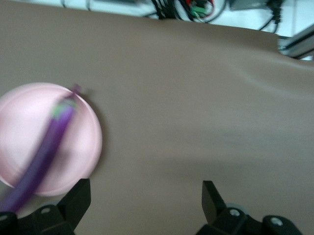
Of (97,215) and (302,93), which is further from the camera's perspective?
(302,93)

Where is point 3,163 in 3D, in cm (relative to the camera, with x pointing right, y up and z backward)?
(-27.7, -7.8, -33.7)

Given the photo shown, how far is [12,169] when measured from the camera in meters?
0.34

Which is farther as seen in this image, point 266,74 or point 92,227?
point 266,74

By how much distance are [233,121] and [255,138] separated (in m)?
0.06

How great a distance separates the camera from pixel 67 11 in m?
0.38

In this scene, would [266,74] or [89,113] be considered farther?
[266,74]

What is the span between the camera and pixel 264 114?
39.8 centimetres

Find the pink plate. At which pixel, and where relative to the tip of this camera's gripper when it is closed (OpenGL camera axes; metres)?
[24, 112], offset (-0.240, 0.076, -0.189)

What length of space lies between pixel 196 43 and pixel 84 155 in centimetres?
31.5

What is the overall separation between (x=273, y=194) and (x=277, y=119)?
0.16 meters

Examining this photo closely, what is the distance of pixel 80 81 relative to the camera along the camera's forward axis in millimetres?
371

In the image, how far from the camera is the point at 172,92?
384mm

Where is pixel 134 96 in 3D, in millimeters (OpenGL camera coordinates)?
(-47, 46, -378)

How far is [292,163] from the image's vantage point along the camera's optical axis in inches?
15.69

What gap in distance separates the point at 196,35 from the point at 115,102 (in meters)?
0.22

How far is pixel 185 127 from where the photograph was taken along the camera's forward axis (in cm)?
38.3

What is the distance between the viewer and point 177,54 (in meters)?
0.39
